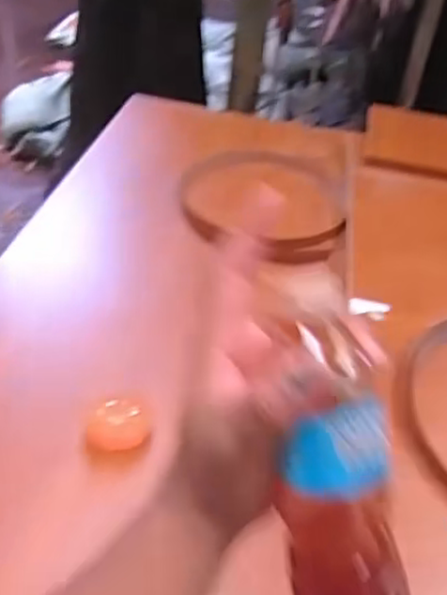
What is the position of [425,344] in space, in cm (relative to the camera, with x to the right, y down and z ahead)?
(25.5, 6.0, 84.7)

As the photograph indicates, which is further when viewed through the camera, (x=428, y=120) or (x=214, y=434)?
(x=428, y=120)

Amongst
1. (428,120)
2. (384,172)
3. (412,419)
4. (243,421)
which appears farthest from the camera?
(428,120)

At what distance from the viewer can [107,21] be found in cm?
200.7

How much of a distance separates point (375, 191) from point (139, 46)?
1178mm

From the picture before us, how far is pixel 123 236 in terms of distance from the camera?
41.90 inches

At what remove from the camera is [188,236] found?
1.094 metres

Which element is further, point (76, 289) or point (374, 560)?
point (76, 289)

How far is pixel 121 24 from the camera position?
2011mm

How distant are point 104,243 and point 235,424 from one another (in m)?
0.811

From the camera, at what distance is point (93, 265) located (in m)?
1.005

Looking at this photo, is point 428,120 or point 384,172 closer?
point 384,172

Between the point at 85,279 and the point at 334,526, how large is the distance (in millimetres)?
742

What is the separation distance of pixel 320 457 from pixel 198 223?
0.867 meters

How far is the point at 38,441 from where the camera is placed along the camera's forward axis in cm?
73.8

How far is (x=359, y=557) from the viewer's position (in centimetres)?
29.4

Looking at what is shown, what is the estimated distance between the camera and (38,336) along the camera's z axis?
859mm

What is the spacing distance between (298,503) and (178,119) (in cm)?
125.6

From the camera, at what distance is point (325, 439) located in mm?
273

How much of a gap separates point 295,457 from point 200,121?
1.250 metres

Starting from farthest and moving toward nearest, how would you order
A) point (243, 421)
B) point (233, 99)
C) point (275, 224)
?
point (233, 99)
point (275, 224)
point (243, 421)

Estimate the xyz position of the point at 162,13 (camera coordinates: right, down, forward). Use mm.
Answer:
(-187, -876, 2099)

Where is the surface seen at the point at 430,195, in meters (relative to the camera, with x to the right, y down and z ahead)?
(0.373, -0.183, 1.215)
